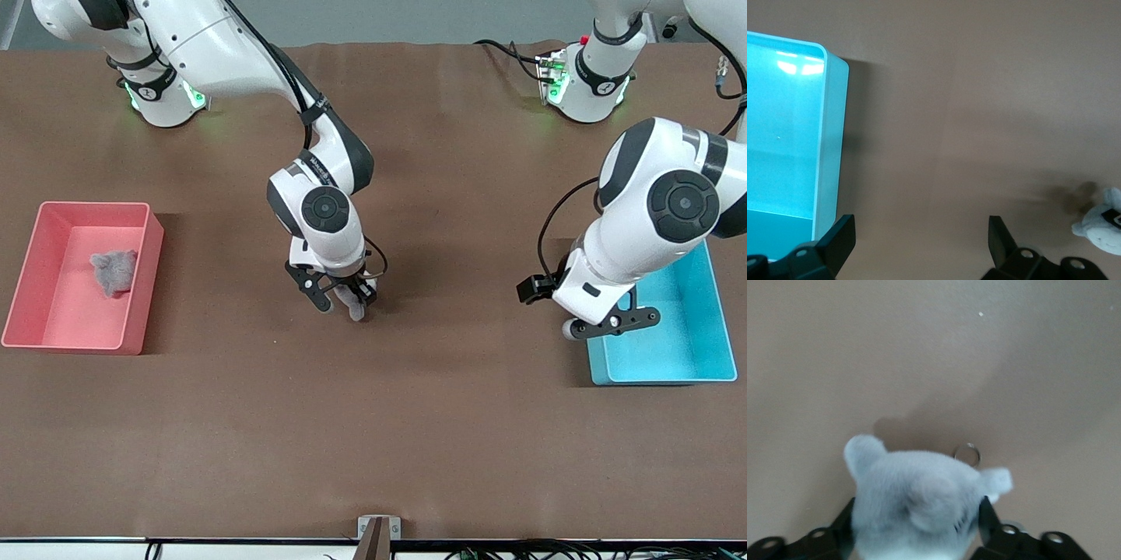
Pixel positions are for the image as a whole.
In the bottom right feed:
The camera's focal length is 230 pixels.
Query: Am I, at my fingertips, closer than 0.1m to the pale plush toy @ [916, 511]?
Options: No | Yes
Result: Yes
